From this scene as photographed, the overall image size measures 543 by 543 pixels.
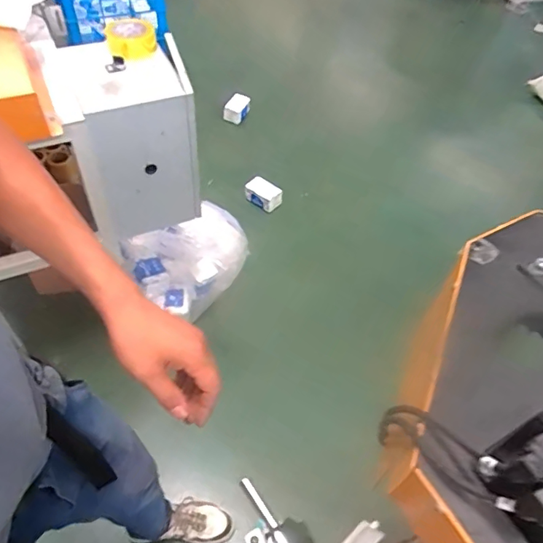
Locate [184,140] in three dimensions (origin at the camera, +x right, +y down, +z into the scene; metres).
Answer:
(-0.210, -0.316, 1.155)

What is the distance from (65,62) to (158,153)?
296 millimetres

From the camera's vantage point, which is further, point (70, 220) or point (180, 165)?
point (180, 165)

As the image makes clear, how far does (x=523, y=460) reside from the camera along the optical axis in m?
0.270

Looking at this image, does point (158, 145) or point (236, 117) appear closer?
point (158, 145)

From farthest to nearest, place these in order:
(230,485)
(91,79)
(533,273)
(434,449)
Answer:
(230,485) → (91,79) → (533,273) → (434,449)

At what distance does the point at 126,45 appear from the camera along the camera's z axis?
114.5cm

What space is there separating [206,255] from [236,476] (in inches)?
29.88

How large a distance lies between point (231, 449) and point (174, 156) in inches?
40.78

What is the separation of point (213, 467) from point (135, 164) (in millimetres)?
1007

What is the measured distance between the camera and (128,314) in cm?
45.4

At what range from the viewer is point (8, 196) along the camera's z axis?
44.3 centimetres

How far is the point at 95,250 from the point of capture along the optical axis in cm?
46.0

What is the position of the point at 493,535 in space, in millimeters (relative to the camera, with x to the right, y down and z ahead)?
(147, 175, 317)

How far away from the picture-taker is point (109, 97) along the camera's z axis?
3.515 ft

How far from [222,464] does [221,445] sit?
75 millimetres

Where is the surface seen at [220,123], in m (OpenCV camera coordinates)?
(-0.260, -0.748, 2.428)

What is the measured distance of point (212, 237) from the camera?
1.768 m

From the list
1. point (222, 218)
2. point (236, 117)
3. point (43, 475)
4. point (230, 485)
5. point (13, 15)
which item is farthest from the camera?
point (236, 117)

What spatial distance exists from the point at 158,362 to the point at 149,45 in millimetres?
981

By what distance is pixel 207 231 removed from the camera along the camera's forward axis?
5.815ft

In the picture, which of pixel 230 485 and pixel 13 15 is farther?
pixel 230 485

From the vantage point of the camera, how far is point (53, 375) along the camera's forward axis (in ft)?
1.952
